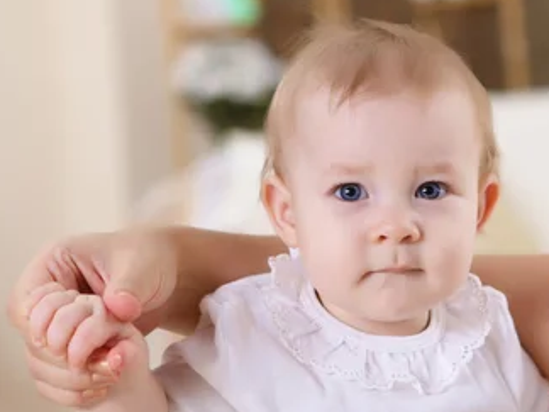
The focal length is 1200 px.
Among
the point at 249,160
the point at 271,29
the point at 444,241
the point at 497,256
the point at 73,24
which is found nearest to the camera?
the point at 444,241

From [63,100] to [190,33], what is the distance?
439 mm

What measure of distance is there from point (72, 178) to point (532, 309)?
2.61 metres

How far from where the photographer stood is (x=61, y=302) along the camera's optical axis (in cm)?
84

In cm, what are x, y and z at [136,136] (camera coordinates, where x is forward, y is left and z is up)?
(354, 40, 20)

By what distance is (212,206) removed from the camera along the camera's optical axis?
2.34 m

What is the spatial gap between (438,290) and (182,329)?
25cm

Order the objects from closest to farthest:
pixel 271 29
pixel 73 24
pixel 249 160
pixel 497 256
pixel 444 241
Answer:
pixel 444 241 → pixel 497 256 → pixel 249 160 → pixel 73 24 → pixel 271 29

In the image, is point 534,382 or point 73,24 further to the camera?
point 73,24

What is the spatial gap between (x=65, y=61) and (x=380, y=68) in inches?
106

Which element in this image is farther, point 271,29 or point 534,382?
point 271,29

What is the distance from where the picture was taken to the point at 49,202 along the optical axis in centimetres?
351

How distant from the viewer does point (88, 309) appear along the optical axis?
0.83 meters

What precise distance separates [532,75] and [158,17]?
158 cm

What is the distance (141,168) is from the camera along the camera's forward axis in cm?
355

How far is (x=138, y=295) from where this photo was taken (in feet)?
3.03

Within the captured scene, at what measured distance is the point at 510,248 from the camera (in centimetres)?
209

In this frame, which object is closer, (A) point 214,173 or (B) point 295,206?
(B) point 295,206

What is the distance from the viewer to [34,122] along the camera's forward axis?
3457 mm

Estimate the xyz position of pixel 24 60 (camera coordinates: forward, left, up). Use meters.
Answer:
(3.42, 0.70, 0.41)

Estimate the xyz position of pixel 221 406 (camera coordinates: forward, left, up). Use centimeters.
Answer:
(93, 4, -15)

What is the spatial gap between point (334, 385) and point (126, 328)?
0.56ft

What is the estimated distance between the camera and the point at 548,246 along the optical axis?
2.14 meters
